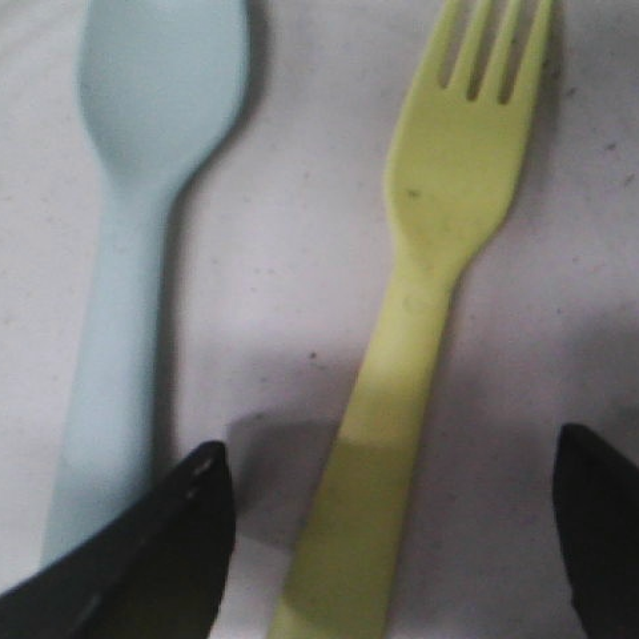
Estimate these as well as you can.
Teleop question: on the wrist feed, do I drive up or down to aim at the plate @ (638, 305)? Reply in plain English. Up.
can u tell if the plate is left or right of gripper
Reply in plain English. Right.
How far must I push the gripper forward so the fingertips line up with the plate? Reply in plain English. It's 1.0 in.
